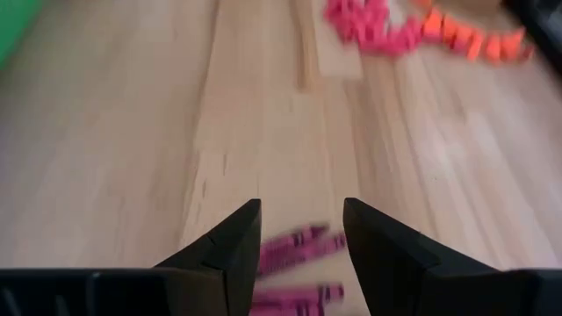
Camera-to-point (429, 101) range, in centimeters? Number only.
25.8
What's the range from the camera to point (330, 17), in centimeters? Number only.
28.9
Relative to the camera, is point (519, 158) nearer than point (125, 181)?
no
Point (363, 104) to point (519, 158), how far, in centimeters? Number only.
14.5
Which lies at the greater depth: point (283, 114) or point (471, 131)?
point (471, 131)
